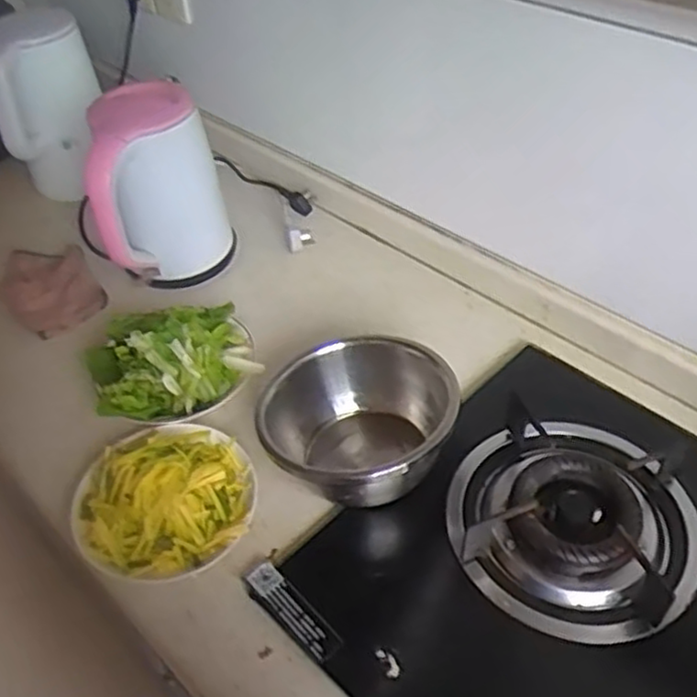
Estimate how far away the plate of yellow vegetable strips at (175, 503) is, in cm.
71.1
